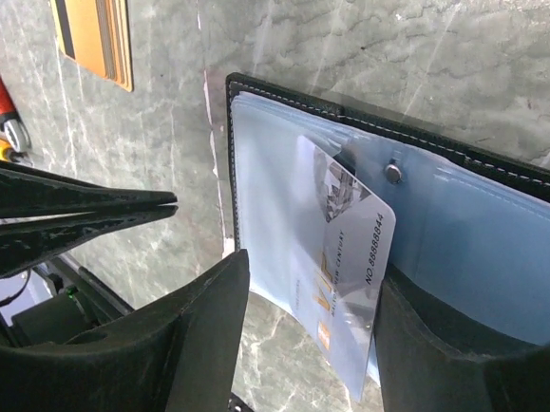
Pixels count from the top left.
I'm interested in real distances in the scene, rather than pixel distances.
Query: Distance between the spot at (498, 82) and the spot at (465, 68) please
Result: 0.4 in.
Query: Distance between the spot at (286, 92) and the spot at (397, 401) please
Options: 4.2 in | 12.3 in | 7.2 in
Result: 4.2 in
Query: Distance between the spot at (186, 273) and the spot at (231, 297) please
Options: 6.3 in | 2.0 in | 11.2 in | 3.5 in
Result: 6.3 in
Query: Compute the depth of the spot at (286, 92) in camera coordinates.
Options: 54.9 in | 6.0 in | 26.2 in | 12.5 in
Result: 6.0 in
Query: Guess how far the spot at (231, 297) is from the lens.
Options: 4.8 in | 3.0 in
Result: 4.8 in
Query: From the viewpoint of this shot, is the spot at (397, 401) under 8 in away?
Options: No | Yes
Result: Yes
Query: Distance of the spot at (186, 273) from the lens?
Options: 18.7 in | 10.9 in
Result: 10.9 in
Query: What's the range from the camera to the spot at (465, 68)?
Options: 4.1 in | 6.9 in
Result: 4.1 in
